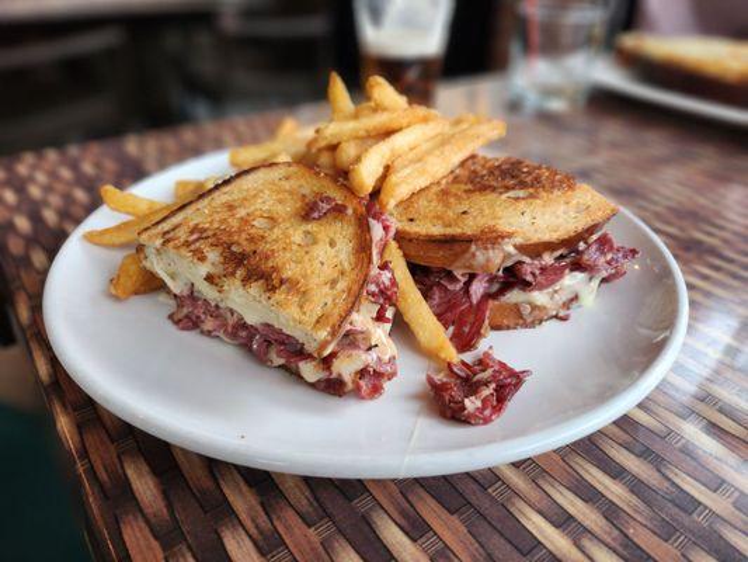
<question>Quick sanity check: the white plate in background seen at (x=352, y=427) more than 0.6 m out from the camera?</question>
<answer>nope</answer>
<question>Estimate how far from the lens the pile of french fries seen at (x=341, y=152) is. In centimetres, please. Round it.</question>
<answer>47 cm</answer>
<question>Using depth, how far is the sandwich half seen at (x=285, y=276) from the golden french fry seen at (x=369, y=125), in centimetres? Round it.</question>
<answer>10 cm</answer>
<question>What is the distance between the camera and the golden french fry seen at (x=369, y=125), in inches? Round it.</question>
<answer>19 in</answer>
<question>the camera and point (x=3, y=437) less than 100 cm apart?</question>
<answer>yep</answer>
